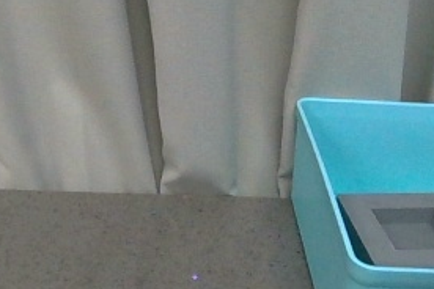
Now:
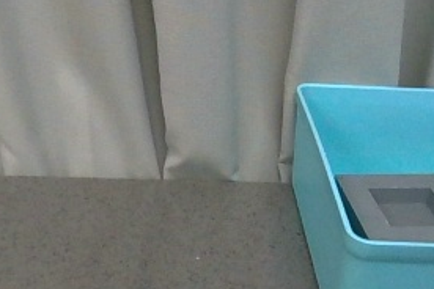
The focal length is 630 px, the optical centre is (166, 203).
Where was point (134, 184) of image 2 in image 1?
[130, 198]
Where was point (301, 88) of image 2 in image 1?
[301, 102]
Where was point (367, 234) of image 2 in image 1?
[370, 259]
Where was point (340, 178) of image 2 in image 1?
[342, 197]
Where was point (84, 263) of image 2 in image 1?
[78, 281]
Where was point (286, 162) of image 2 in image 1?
[286, 177]
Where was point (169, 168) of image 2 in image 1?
[165, 183]
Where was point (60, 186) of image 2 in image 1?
[54, 200]
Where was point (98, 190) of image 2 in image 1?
[93, 205]
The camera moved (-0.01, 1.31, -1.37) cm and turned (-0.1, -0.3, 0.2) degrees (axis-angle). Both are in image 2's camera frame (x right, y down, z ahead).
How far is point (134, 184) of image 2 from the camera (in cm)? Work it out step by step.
In image 1: (130, 198)
Lens distortion: small
With the camera's turn undone = (130, 198) rotated by (0.1, 0.3, -0.2) degrees = (133, 197)
Parallax in y = 197 − 184 = 13 px
Pixels from centre = 197 − 203 = -6 px
Depth = (focal length × move down − pixels from centre × move ahead) / parallax = (630 × 1.31 − (-6) × (-1.37)) / 13 = (825.3 − 8.22) / 13 = 817.08 / 13 = 62.9 cm
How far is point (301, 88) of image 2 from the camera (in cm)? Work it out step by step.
In image 1: (301, 102)
Lens distortion: small
With the camera's turn undone = (301, 102) rotated by (0.1, 0.3, -0.2) degrees = (304, 100)
Parallax in y = 100 − 88 = 12 px
Pixels from centre = 100 − 203 = -103 px
Depth = (focal length × move down − pixels from centre × move ahead) / parallax = (630 × 1.31 − (-103) × (-1.37)) / 12 = (825.3 − 141.11) / 12 = 684.19 / 12 = 57.0 cm
